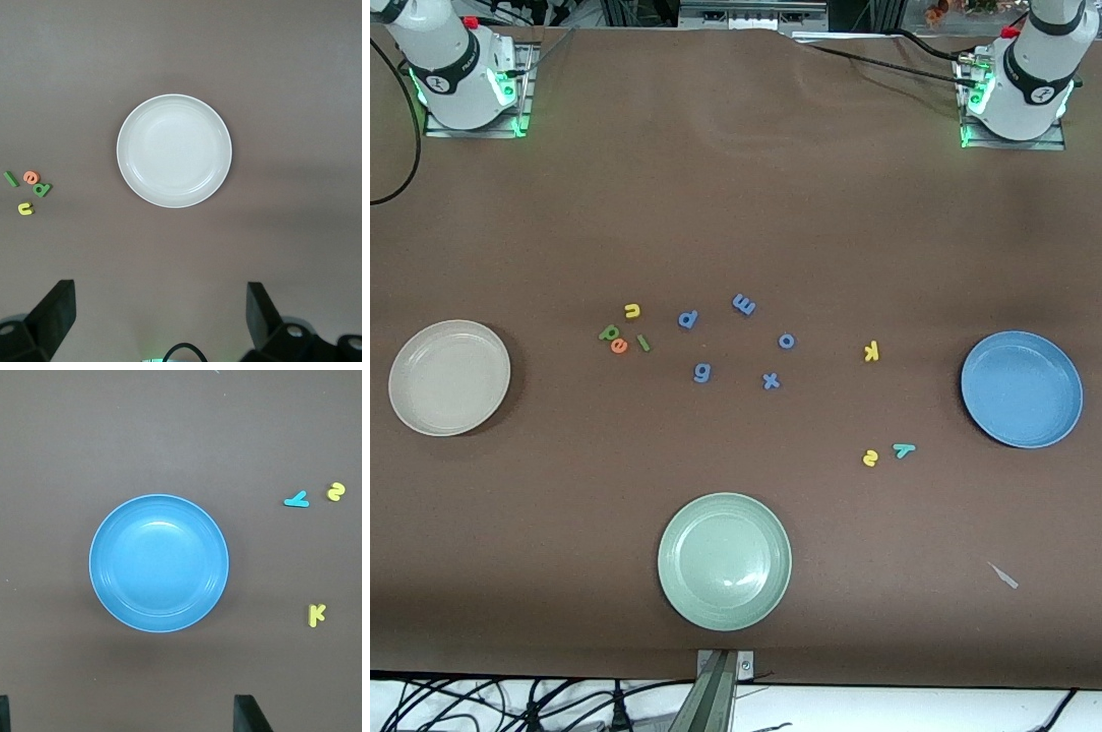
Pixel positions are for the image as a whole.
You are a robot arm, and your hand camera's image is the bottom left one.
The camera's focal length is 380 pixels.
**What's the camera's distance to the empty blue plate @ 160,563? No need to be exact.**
55 centimetres

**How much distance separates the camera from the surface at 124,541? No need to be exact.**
55 centimetres

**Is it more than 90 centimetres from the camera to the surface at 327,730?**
No

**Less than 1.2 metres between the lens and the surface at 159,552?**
Yes

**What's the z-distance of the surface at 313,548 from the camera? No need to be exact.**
57 centimetres

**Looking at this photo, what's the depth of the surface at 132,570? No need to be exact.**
55 centimetres

